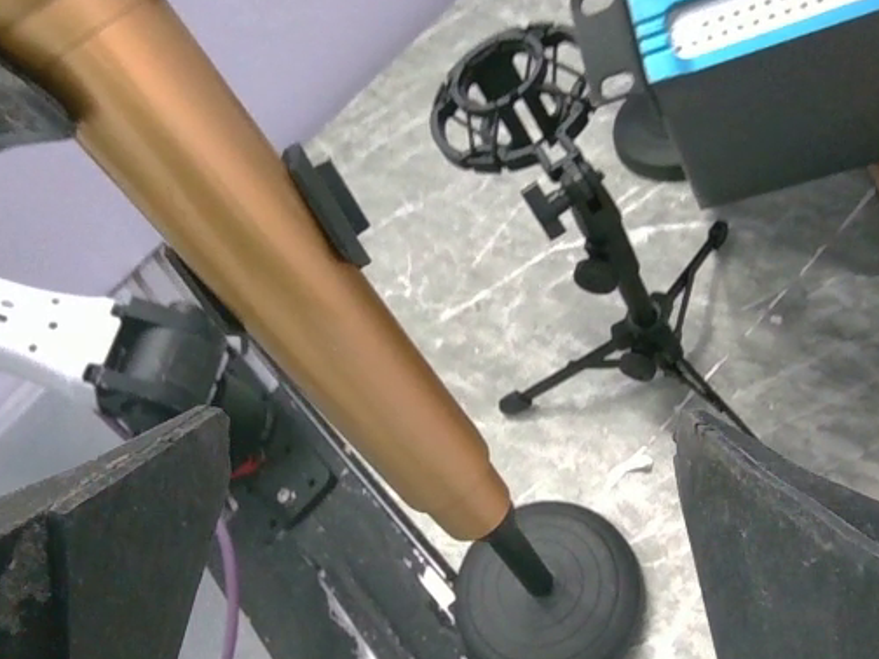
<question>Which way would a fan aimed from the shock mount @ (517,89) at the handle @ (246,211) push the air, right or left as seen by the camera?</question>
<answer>Left</answer>
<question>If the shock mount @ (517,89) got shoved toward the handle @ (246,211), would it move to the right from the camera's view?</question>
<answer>No</answer>
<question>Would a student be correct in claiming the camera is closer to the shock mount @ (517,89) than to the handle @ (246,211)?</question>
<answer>No</answer>
